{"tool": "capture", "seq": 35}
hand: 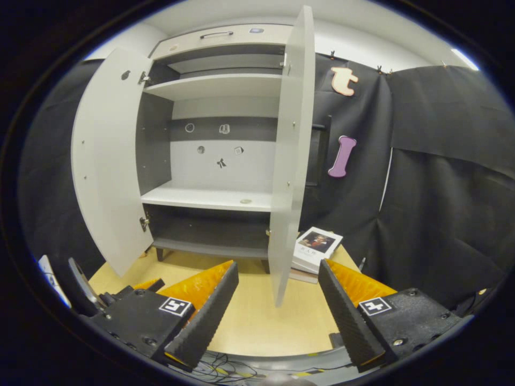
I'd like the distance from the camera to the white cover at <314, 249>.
66.8 cm.
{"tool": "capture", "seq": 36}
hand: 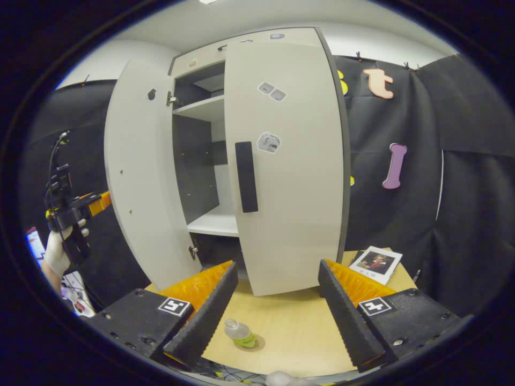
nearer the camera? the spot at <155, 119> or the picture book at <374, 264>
The spot at <155, 119>.
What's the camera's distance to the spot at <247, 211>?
34.8 cm.
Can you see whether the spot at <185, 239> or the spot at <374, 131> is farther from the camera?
The spot at <374, 131>.
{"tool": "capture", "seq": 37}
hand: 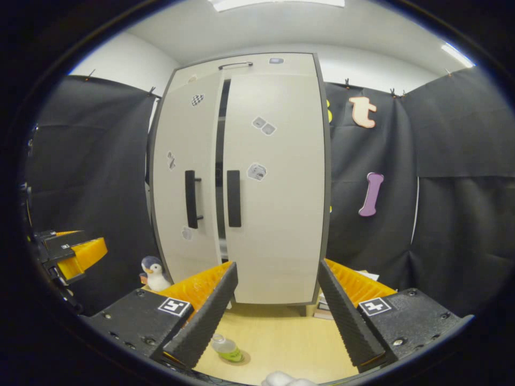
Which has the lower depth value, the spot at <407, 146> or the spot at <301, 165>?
The spot at <301, 165>.
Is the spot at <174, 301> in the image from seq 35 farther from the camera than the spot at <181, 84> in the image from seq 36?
No.
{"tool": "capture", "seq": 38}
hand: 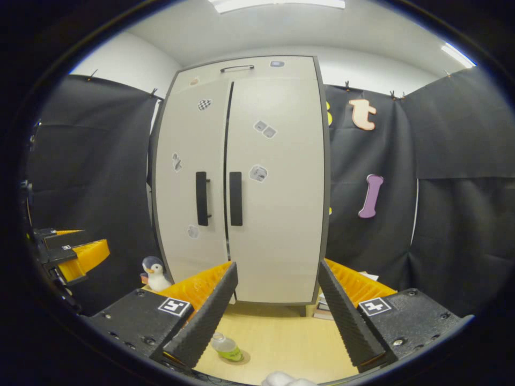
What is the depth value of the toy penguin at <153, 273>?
54.6 cm.
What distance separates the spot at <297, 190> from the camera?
39.5 cm.
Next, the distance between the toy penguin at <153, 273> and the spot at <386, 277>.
142.6 cm.
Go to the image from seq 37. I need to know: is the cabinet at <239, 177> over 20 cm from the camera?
Yes.
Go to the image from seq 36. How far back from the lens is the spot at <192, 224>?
58.5 cm.
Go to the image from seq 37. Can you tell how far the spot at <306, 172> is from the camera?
38.3 cm.
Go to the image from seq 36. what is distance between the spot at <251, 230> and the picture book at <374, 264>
55.9 cm.
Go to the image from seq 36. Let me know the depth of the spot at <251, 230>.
37.2 cm.
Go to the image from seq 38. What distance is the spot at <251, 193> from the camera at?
40.6 cm.
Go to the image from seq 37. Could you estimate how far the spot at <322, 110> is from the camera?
37.9 cm.
